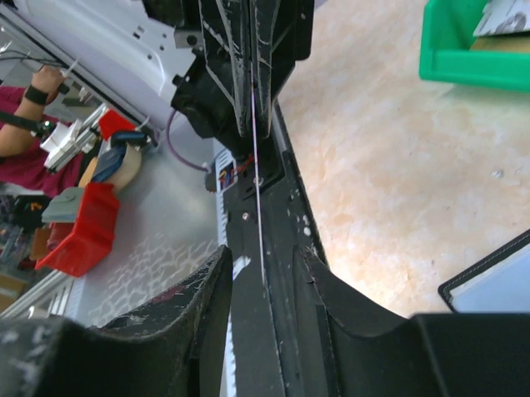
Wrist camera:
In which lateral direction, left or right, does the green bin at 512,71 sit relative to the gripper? right
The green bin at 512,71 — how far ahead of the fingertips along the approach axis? approximately 18.2 cm
